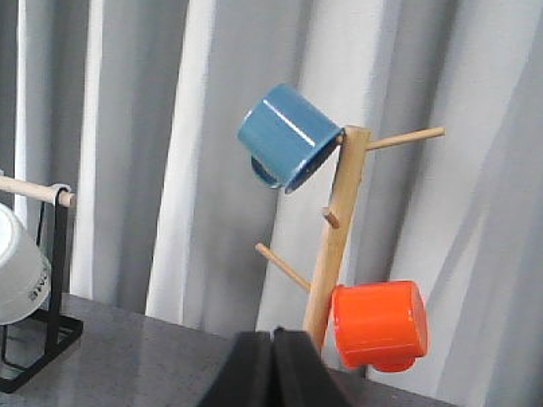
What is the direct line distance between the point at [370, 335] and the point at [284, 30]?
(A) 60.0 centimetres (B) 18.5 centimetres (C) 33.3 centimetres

(C)

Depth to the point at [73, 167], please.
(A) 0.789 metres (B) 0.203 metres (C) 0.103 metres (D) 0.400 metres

(A)

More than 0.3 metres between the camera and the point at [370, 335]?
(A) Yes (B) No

(A)

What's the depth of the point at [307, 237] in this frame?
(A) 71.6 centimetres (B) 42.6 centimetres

(A)

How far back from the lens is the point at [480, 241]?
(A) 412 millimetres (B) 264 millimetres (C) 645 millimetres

(C)

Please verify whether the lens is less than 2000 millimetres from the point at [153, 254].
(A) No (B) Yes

(B)

